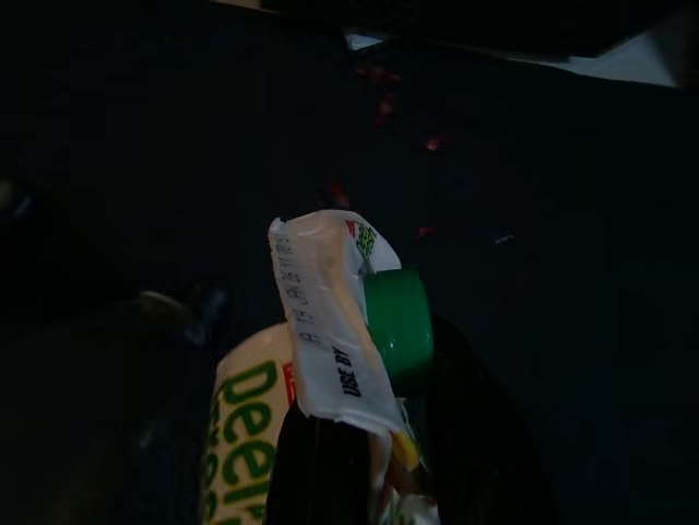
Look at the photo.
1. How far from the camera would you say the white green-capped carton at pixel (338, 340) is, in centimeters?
7.3
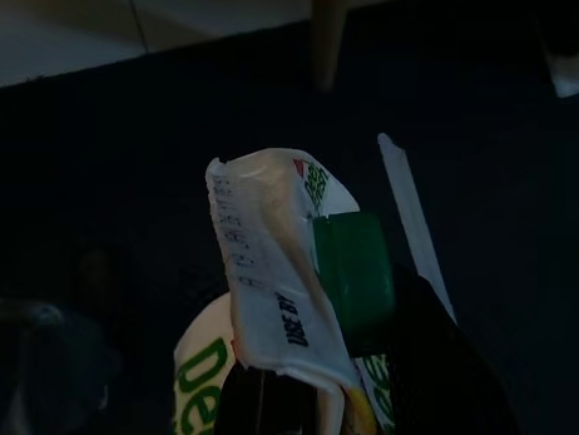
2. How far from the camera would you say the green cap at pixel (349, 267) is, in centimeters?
8.2
